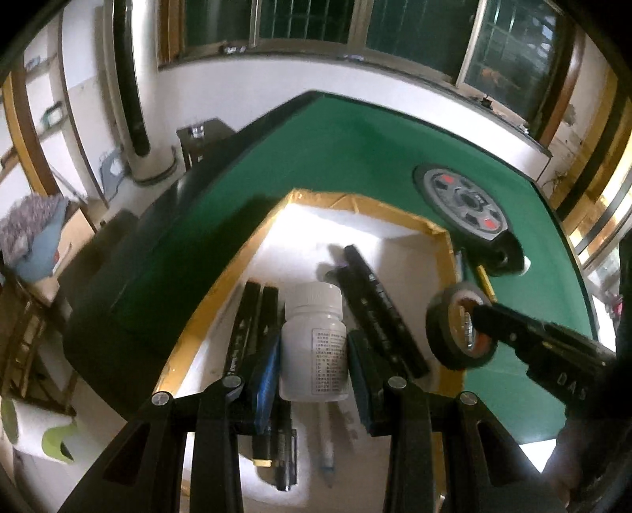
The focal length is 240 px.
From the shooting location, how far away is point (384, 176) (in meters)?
0.365

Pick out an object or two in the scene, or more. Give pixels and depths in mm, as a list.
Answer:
- white box (355,201): 252 mm
- white pill bottle (313,335): 108 mm
- roll (460,328): 132 mm

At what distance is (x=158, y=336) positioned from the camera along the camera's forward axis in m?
0.181

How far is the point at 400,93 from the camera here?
1005 millimetres

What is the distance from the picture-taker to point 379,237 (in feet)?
0.896

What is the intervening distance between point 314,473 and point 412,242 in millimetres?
249

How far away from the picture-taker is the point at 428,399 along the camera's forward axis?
0.065 metres

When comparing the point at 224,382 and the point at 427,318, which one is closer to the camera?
the point at 224,382

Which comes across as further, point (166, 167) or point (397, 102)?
point (166, 167)

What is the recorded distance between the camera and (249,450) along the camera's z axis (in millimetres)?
132

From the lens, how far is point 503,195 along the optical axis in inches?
16.76

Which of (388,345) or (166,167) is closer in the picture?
(388,345)

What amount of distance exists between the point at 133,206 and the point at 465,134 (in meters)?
2.186

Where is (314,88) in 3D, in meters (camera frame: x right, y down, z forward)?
(0.012, -1.068, 1.111)

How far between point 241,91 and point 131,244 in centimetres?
148.0

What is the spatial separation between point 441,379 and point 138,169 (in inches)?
78.67

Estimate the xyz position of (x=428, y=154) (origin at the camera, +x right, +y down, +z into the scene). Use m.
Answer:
(0.263, -0.266, 0.457)

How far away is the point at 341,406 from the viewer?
160 millimetres
